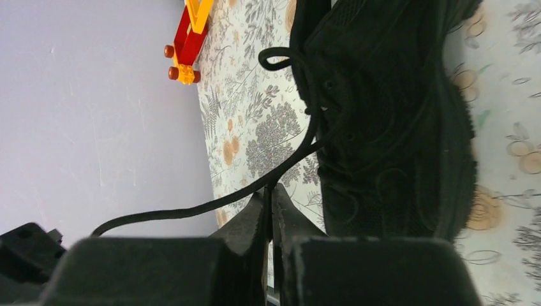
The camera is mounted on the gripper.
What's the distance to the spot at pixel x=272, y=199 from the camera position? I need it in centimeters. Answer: 11.7cm
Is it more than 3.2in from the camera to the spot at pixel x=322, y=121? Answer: yes
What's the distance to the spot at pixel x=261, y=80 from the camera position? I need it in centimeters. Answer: 38.5cm
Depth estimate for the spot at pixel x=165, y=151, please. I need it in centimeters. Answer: 66.9cm
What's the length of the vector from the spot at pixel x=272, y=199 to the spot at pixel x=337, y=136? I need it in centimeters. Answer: 6.0cm
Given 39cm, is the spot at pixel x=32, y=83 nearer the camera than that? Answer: no
